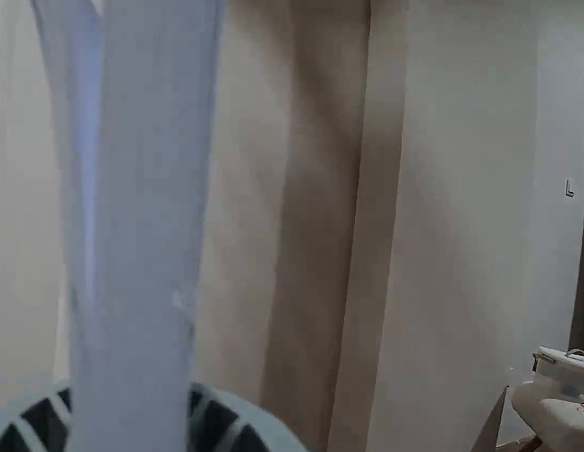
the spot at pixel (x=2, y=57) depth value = 1.168 meters
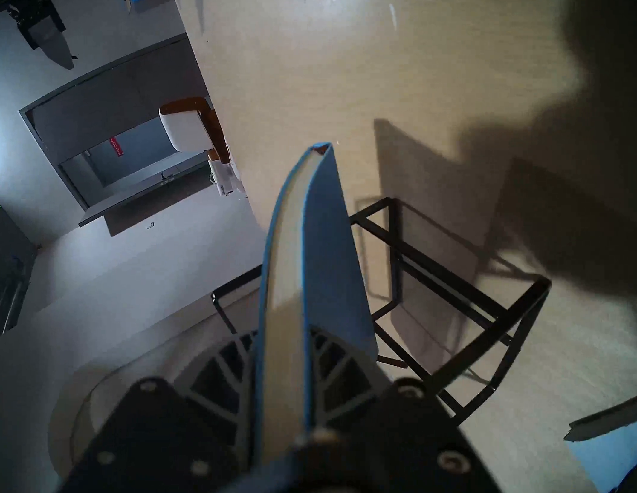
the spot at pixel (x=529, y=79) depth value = 0.098 meters
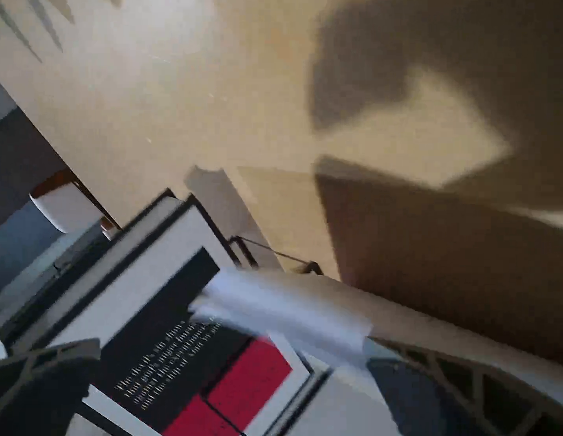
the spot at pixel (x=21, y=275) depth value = 4.955 meters
